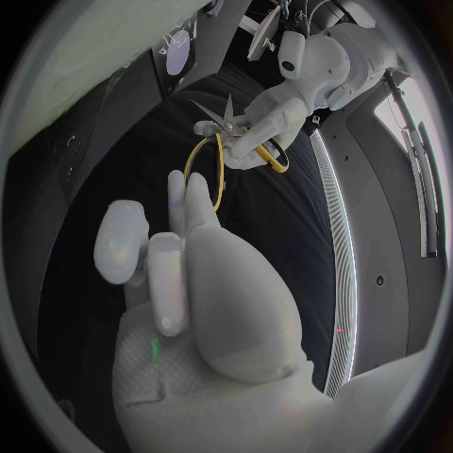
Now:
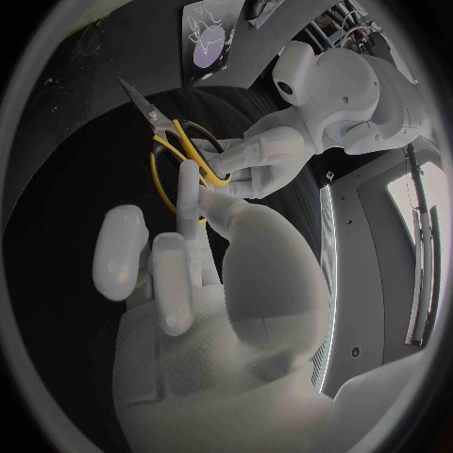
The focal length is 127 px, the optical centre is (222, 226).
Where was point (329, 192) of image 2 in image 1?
[320, 136]
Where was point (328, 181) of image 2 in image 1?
[316, 125]
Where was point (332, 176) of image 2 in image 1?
[319, 120]
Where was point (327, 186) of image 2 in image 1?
[316, 131]
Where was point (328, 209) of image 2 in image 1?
[322, 152]
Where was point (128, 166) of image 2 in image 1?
[129, 194]
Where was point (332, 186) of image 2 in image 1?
[321, 129]
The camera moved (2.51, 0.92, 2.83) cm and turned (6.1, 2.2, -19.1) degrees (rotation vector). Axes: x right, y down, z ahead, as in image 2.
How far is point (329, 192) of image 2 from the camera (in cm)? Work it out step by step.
Match in image 1: (320, 136)
Lens distortion: too large to triangulate
Depth ~ 185.1 cm
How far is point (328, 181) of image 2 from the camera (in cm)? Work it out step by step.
Match in image 1: (316, 125)
Lens distortion: too large to triangulate
Depth ~ 194.9 cm
